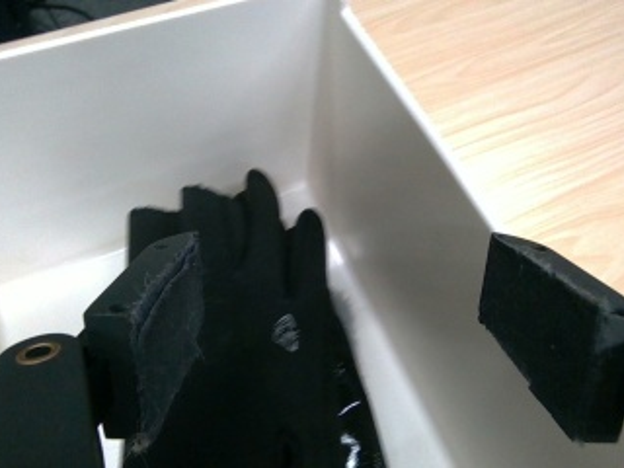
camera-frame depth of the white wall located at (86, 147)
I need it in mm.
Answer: 203 mm.
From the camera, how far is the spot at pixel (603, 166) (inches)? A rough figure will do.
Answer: 13 in.
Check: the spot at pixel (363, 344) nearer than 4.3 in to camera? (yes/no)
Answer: No.
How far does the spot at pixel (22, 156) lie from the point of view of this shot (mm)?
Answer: 193 mm.
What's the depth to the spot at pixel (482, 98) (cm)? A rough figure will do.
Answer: 35 cm.
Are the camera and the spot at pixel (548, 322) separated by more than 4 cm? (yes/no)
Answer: Yes.
